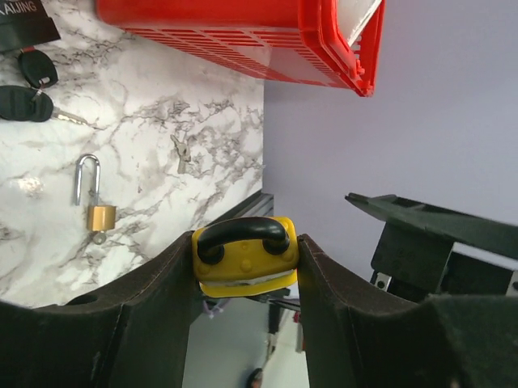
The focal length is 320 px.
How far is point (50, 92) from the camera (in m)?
0.278
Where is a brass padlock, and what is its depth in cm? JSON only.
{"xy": [101, 214], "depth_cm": 33.4}
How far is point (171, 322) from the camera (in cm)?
9.6
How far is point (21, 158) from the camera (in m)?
0.264
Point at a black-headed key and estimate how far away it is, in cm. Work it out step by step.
Location: (38, 70)
Edges: (24, 75), (52, 61)
Apparent size = sqrt((52 - 24)**2 + (75 - 61)**2) = 31 px
Actual size ~ 2.5 cm
Depth = focal length * actual size / apparent size = 320 * 2.5 / 31 = 25.8 cm
